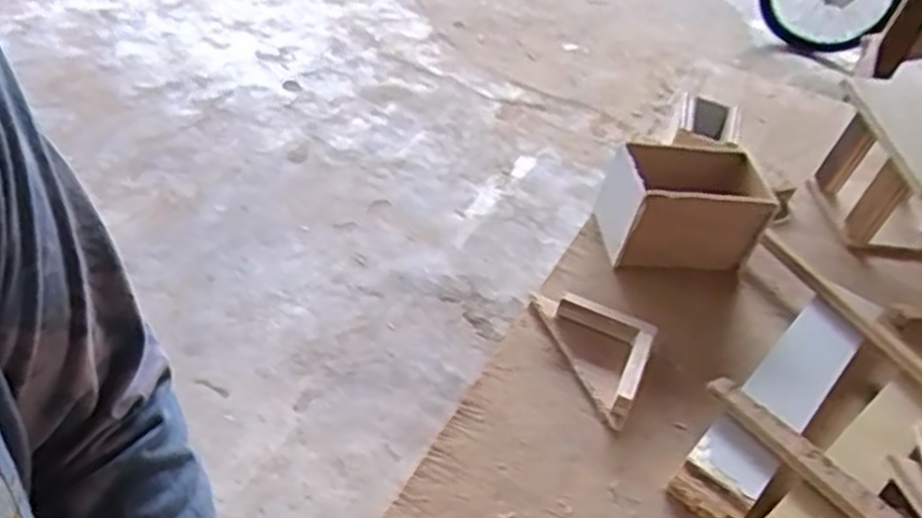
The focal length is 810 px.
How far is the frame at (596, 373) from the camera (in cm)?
58.5
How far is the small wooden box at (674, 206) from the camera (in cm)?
67.5
